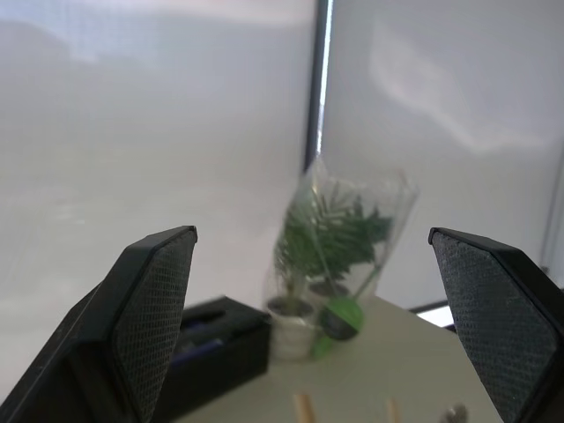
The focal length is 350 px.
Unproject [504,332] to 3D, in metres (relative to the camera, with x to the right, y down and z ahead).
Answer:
(0.045, 0.024, 0.070)

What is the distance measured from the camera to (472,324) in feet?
0.269

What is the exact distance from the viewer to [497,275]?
73 millimetres

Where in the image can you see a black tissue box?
(216, 338)

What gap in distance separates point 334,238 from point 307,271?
6.9 cm

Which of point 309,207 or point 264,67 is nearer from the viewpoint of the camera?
point 309,207

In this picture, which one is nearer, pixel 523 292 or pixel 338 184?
pixel 523 292

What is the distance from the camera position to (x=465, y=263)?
0.280ft

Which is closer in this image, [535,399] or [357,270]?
[535,399]

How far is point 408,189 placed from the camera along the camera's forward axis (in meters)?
0.521

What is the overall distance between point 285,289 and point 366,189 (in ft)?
0.655

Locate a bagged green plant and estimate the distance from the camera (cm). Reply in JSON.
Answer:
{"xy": [335, 256], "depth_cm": 53.8}

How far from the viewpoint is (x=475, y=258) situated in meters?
0.081

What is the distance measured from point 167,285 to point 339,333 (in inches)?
19.44

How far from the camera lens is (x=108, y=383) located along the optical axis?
0.198 ft

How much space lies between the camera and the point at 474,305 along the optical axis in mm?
81

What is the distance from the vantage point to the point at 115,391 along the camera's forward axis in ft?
0.202

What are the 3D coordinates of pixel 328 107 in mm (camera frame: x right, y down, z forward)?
(106, -248, 811)
